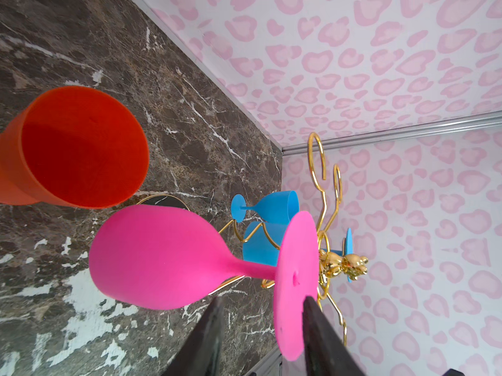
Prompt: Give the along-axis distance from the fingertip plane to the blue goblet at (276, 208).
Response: 37.1 cm

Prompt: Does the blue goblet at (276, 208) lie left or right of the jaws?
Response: Right

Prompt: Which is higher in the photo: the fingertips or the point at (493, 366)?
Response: The fingertips

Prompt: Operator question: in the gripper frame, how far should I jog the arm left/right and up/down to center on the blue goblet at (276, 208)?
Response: 4.2 cm to the right, then 18.1 cm down

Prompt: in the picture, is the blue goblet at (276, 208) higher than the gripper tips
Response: Yes

